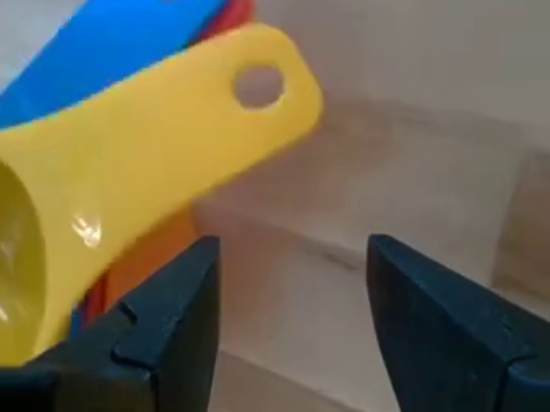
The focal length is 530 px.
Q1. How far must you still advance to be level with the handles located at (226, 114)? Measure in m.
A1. 0.014m

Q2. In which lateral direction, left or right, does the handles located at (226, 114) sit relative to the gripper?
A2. left

